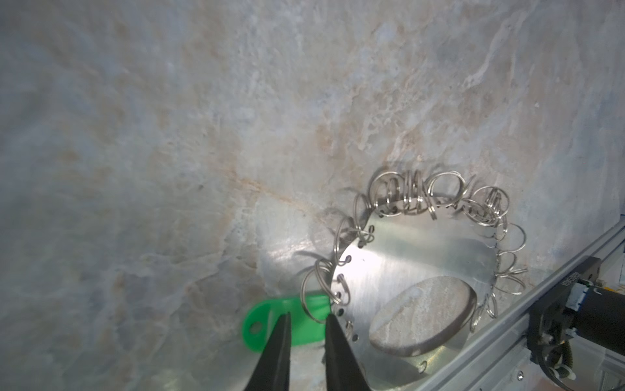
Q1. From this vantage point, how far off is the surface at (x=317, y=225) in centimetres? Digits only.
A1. 10.7

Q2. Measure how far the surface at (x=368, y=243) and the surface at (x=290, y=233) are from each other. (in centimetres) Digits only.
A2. 4.8

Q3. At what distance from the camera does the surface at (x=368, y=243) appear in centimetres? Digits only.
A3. 12.2

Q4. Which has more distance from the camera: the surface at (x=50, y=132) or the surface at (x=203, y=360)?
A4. surface at (x=203, y=360)

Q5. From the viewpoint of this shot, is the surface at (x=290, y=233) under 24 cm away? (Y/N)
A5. Y

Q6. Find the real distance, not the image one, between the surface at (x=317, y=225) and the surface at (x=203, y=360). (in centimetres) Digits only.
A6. 7.1

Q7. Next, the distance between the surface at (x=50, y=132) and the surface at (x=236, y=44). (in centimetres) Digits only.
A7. 6.2

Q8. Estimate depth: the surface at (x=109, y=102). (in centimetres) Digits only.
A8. 6.8

